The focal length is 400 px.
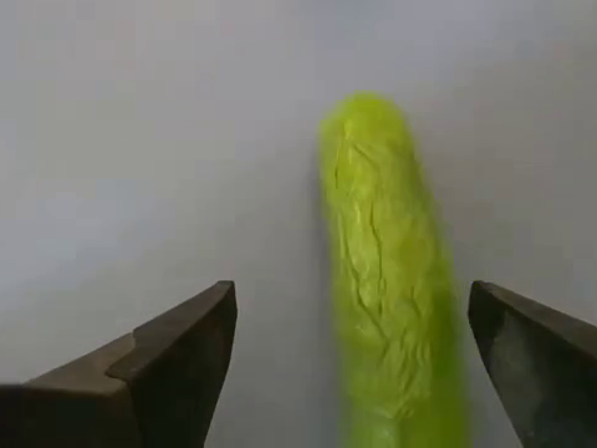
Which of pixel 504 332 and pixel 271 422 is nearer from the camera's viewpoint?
pixel 504 332

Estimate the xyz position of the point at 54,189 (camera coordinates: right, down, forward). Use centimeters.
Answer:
(-10.6, -1.5, 17.9)

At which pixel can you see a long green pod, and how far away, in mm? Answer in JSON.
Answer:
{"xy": [389, 274], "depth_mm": 116}

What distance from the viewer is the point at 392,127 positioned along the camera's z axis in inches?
5.11

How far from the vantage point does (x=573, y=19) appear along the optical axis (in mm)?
190

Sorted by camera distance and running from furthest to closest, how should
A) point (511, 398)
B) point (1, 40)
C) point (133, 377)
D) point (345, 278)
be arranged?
point (1, 40)
point (345, 278)
point (511, 398)
point (133, 377)

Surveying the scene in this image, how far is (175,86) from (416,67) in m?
0.114

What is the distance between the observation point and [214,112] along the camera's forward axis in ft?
0.614

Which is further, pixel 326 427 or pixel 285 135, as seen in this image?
pixel 285 135

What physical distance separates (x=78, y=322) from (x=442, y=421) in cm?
13.3

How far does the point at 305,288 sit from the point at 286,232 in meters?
0.024

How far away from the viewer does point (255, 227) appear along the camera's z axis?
164 millimetres

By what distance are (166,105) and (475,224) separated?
0.484 ft

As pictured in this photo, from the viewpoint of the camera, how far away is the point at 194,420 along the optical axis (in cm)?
8.1

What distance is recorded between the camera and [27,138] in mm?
191

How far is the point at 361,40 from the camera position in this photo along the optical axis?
0.642 ft

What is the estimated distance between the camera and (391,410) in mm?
110

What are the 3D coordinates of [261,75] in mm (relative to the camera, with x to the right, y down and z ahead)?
(-17, -71, 193)
